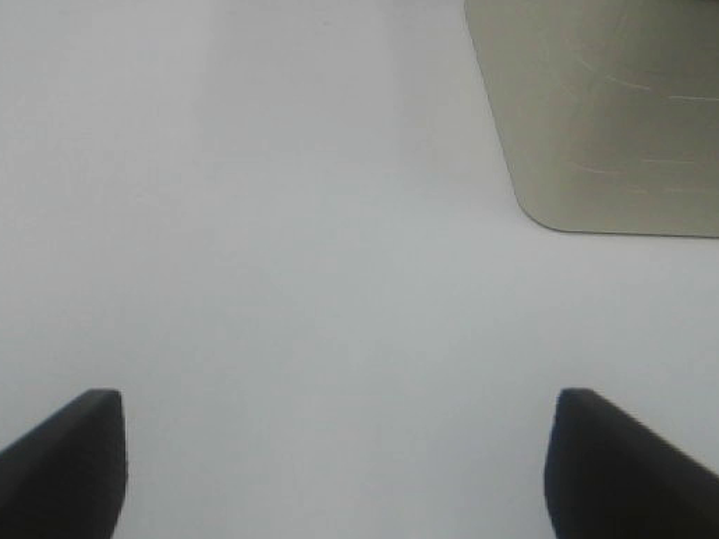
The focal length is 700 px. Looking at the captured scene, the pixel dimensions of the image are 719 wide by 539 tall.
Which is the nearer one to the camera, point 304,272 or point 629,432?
point 629,432

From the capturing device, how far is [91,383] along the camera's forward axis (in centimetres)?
37.5

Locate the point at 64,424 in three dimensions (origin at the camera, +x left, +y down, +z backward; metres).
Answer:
(0.042, 0.022, -0.100)

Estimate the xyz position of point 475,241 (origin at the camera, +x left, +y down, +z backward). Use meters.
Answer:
(-0.078, -0.019, -0.469)

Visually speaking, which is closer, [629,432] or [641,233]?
[629,432]

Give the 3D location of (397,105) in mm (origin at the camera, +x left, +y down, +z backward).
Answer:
(-30, -131, -556)

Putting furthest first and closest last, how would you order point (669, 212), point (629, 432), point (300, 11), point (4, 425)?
point (300, 11) > point (669, 212) > point (4, 425) > point (629, 432)

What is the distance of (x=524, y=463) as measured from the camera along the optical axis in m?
0.371

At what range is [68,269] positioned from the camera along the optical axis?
0.423 m

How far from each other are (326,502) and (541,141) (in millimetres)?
256

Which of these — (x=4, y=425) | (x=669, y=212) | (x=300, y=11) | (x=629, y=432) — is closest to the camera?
(x=629, y=432)

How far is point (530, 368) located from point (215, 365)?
0.593ft

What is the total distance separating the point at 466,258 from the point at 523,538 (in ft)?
0.588

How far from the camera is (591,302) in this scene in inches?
17.49

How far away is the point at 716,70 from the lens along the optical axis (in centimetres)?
36.7

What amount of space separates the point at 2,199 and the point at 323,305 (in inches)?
8.88

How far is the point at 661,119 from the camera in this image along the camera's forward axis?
39.6cm

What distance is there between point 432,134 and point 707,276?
214mm

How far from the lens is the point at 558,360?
414 mm

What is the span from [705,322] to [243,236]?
29.5 cm

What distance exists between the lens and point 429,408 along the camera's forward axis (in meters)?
0.386

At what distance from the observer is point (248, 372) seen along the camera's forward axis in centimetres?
38.9

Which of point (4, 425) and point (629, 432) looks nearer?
point (629, 432)
